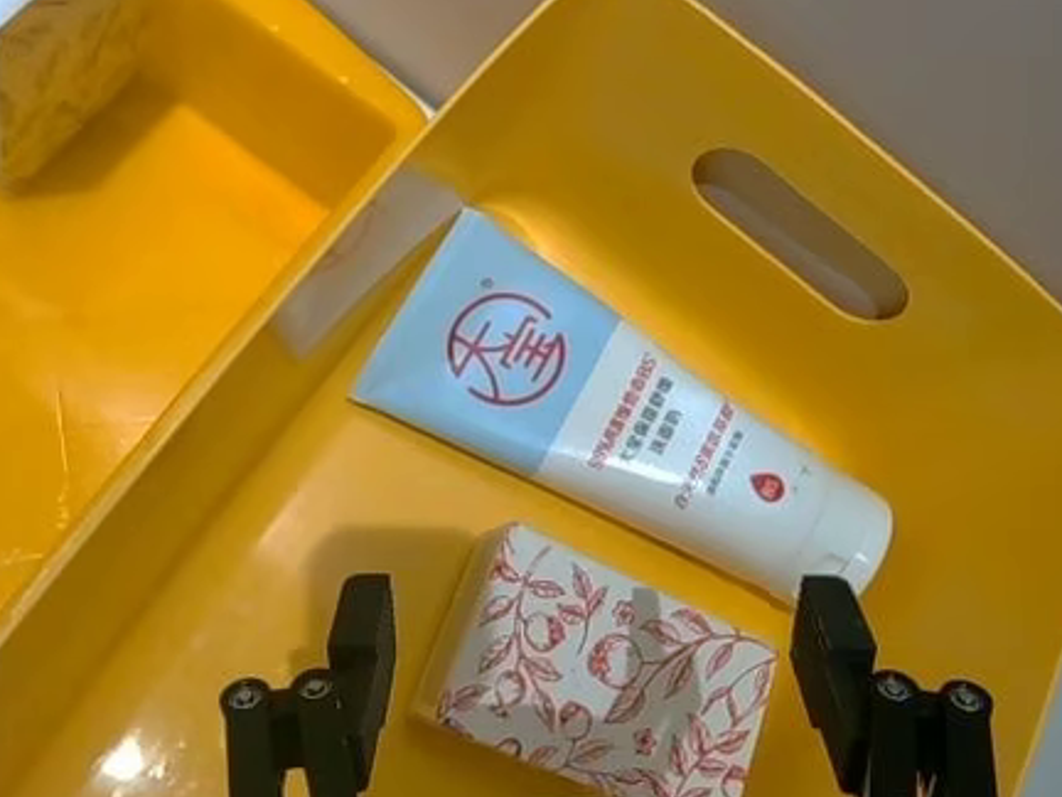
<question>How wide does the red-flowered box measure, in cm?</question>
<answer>6.0</answer>
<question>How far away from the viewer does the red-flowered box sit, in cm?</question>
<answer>28.4</answer>
